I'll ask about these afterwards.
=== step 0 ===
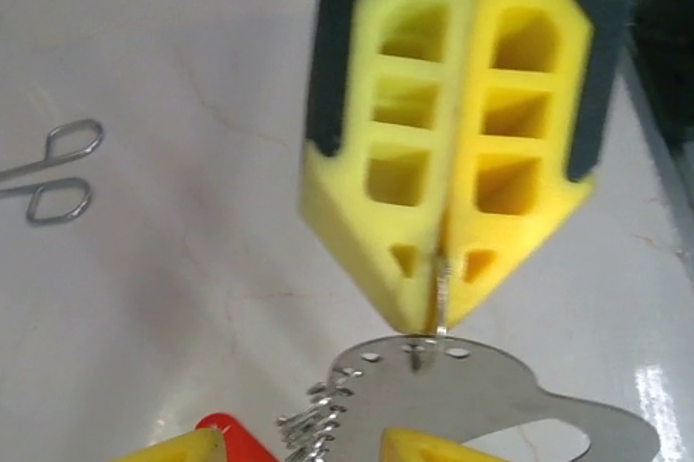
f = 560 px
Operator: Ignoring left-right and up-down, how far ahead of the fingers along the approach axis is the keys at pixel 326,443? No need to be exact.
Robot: About 4 centimeters.
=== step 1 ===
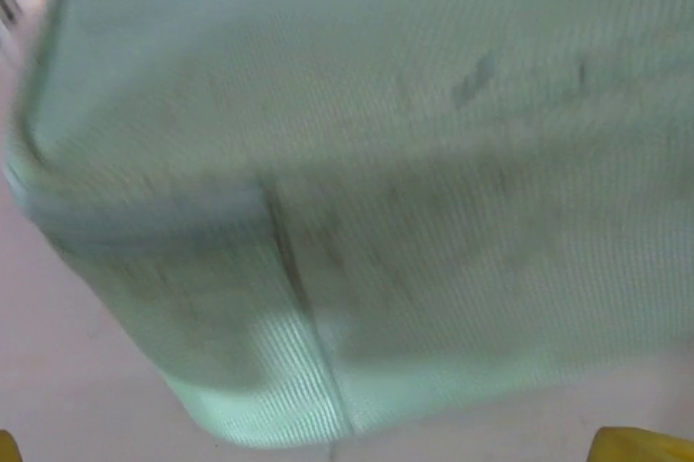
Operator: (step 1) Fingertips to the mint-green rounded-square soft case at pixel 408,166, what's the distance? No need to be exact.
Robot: About 5 centimeters.
